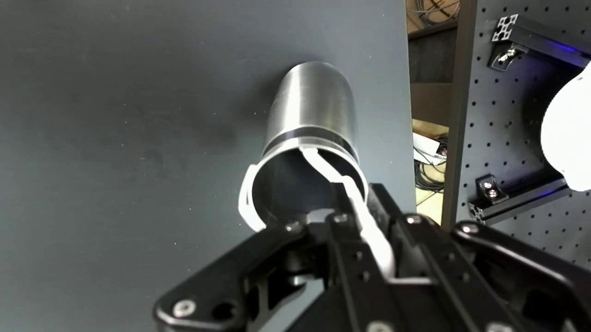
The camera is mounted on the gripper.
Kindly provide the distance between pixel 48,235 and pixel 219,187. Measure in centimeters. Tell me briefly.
My estimate is 23.5 centimeters.

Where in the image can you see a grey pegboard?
512,115

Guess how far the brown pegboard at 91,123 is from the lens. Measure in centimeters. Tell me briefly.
No brown pegboard in view, so I can't say.

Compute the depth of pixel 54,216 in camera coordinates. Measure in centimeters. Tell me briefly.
Somewhere near 44.7 centimeters.

